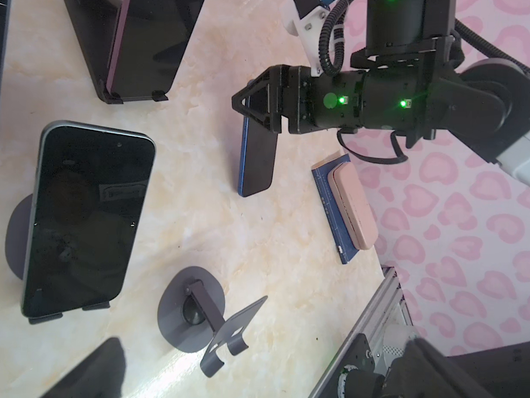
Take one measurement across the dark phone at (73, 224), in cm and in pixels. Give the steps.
Actual size ≈ 15.1 cm
Edges: (50, 320), (98, 126)
Size in pixels = √((98 − 50)² + (320 − 126)²) = 200 px
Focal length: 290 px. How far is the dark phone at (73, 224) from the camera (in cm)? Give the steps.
Distance = focal length × actual size ÷ size in pixels = 290 × 15.1 ÷ 200 = 21.9 cm
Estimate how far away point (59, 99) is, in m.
0.28
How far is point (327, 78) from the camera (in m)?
0.30
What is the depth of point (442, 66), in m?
0.24
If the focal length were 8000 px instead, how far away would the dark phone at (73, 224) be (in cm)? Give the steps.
Distance = focal length × actual size ÷ size in pixels = 8000 × 15.1 ÷ 200 = 604.0 cm
